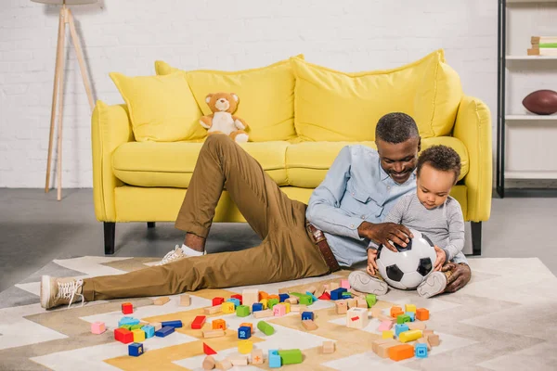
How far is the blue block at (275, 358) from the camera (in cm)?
187.5
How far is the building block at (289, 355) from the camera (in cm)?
189.9
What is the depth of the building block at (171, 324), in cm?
222.5
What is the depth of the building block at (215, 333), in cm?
213.1
